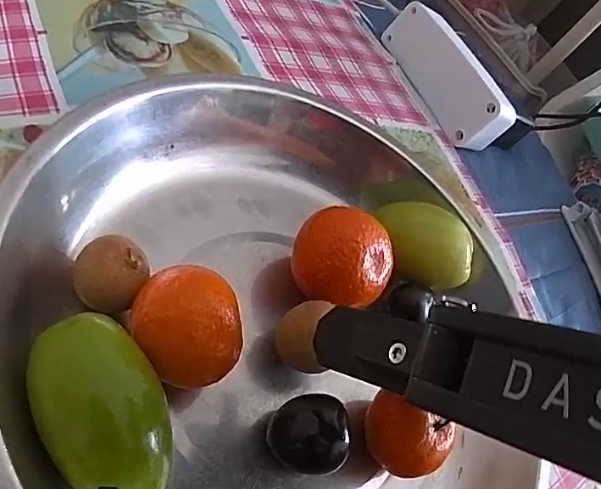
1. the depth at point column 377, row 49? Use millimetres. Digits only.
374
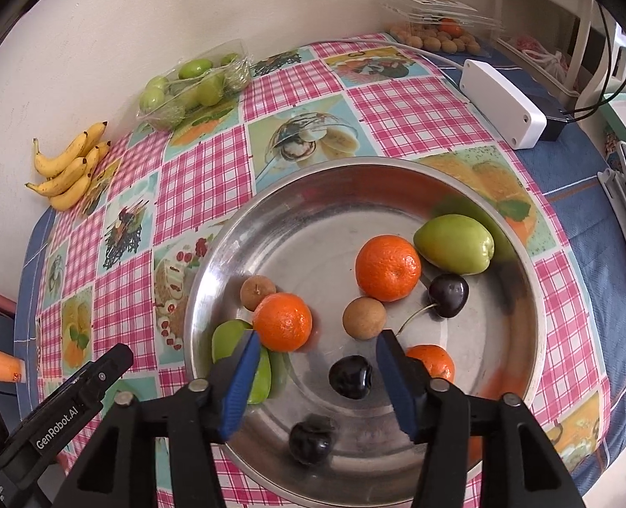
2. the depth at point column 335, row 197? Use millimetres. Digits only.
189
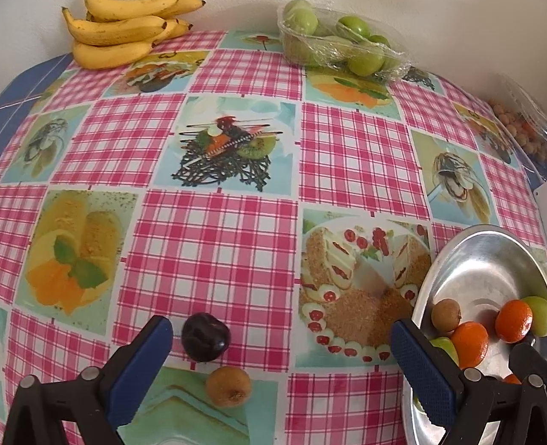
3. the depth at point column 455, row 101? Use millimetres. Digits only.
319
